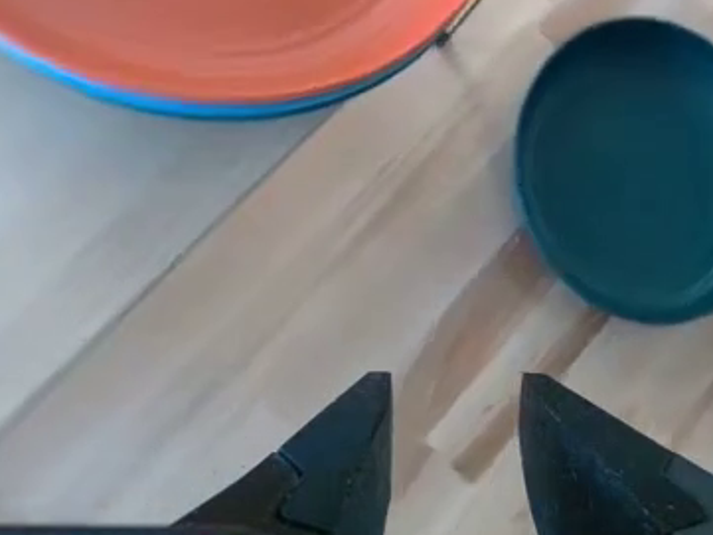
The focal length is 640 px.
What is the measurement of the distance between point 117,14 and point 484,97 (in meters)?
0.267

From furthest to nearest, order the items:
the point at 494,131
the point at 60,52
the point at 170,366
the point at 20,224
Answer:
1. the point at 494,131
2. the point at 170,366
3. the point at 20,224
4. the point at 60,52

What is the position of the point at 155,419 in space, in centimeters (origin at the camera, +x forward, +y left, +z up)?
(35.4, 10.9, -8.3)

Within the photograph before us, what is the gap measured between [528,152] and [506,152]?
0.064 feet

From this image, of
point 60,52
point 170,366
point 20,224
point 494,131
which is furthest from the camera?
point 494,131

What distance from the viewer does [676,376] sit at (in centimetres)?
41.9

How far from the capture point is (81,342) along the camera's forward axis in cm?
21.2

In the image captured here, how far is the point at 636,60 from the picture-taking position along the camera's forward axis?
0.415 m

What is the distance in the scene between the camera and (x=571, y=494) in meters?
0.079

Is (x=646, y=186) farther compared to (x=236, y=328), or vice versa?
(x=646, y=186)

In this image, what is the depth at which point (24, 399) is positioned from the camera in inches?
8.16

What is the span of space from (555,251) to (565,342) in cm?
6.3

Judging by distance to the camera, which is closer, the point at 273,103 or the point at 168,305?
the point at 273,103

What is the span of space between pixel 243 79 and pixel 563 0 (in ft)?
1.046

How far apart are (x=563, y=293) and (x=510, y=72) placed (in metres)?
0.148

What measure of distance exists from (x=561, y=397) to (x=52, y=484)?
327mm

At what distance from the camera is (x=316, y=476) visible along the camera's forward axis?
6.8 centimetres

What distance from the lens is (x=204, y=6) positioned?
0.662ft

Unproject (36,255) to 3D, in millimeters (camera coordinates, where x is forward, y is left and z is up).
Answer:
(212, 101, 3)

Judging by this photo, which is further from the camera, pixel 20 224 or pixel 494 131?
pixel 494 131

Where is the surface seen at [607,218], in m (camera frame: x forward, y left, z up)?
(0.407, -0.164, 0.032)

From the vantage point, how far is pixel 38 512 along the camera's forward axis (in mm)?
339

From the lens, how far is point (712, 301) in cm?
39.9
